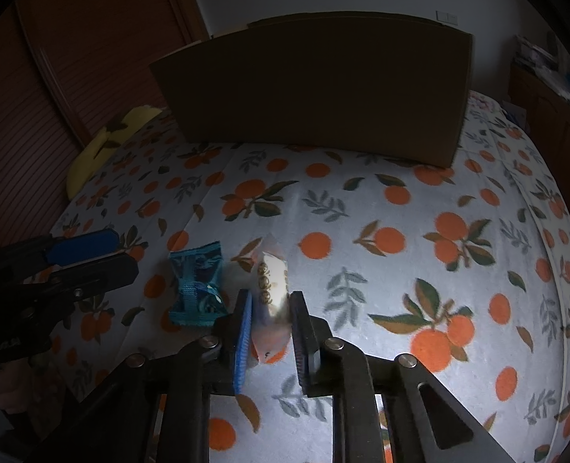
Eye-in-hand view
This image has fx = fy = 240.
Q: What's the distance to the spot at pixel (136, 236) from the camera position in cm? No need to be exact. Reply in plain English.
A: It's 19 cm away.
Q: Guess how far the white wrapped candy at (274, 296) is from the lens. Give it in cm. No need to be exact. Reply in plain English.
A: Roughly 11 cm.
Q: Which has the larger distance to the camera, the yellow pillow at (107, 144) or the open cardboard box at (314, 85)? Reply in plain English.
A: It's the yellow pillow.
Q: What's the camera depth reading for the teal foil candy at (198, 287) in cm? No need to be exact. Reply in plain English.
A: About 13 cm from the camera.
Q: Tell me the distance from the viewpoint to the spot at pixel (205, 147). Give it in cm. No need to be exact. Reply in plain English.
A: The spot at pixel (205, 147) sits about 26 cm away.
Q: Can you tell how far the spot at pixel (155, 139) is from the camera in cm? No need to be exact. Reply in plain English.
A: It's roughly 33 cm from the lens.
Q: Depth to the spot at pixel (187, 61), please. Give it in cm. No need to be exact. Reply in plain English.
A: The camera is 17 cm from the spot at pixel (187, 61).
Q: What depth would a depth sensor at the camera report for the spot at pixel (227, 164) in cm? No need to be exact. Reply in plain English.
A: It's about 23 cm away.
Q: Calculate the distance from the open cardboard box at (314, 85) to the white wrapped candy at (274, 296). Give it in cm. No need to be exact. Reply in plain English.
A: It's about 16 cm.
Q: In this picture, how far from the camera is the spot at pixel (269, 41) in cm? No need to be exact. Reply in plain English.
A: 14 cm or so.
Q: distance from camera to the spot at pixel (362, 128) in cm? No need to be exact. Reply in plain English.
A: Roughly 18 cm.
